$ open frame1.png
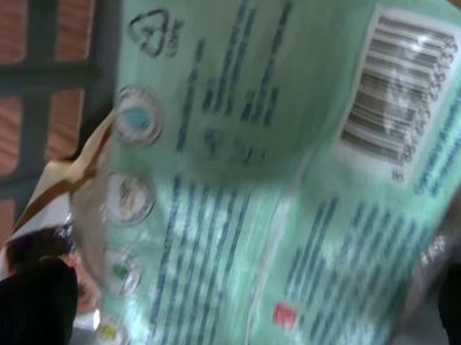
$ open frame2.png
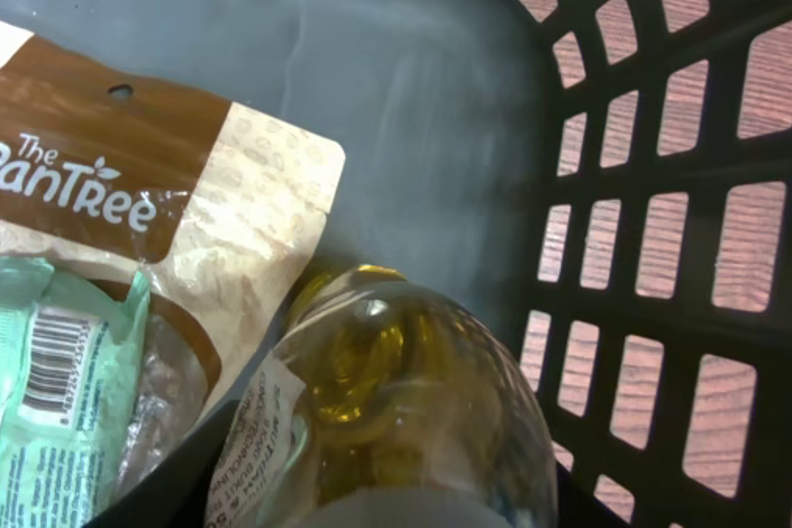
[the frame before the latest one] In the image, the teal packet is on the right.
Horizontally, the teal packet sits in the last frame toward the left.
